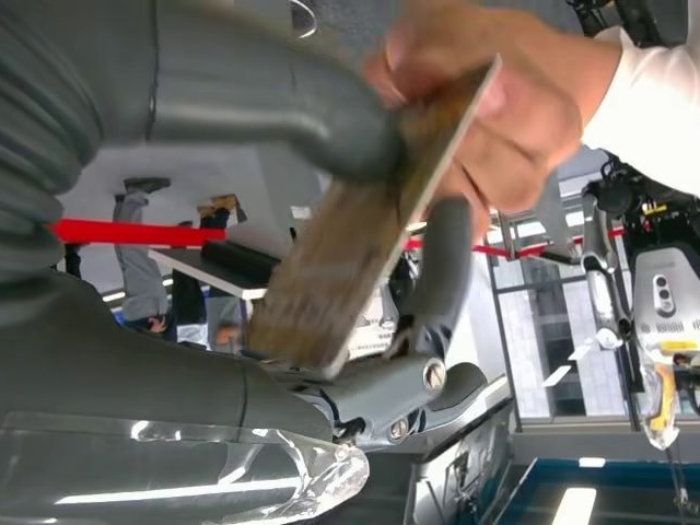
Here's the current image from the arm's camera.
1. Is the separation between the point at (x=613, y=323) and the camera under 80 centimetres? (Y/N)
N
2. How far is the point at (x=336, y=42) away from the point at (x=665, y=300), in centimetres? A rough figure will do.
About 165 centimetres
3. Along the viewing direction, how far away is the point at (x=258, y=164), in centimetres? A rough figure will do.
About 107 centimetres
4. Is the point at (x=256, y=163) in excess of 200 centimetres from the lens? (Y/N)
N
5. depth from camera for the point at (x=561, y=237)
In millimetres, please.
About 3479 millimetres
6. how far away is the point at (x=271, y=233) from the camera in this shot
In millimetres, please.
About 1047 millimetres
